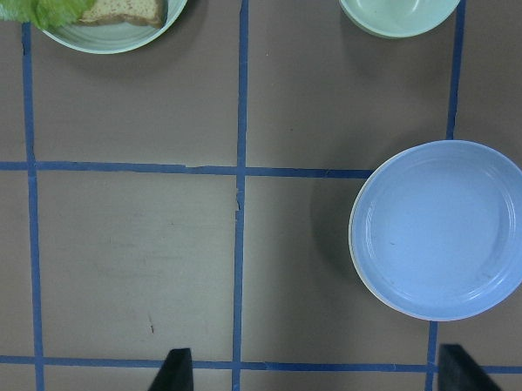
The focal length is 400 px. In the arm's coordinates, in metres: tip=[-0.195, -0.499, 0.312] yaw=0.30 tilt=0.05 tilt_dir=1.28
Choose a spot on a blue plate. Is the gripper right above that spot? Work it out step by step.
Blue plate: pixel (444, 226)
Going straight down, the gripper lands at: (287, 238)
Error right in the picture ≈ 0.188 m
Error up in the picture ≈ 0.011 m
Picture right, in the arm's axes = (cos(yaw), sin(yaw)) = (cos(0.30), sin(0.30)) = (0.955, 0.296)
Picture up, in the arm's axes = (-sin(yaw), cos(yaw)) = (-0.296, 0.955)
Move = error right * picture right + error up * picture up = 0.188 * (0.955, 0.296) + 0.011 * (-0.296, 0.955) = (0.176, 0.066) m
Goal = tip + move = (-0.195, -0.499) + (0.176, 0.066) = (-0.019, -0.433) m
Length of the move = sqrt(0.176^2 + 0.066^2) = 0.188 m
Lined up (within 0.02 m)? 0.188 >= 0.02, so no
